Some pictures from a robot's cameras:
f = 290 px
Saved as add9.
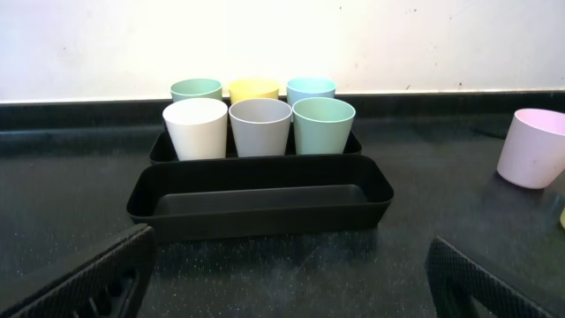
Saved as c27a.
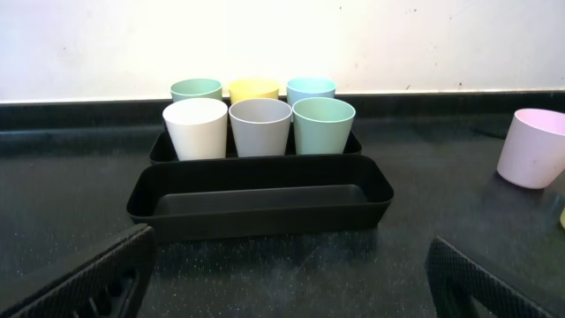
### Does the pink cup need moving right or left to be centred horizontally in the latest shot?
Left.

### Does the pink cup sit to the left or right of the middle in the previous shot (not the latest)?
Right.

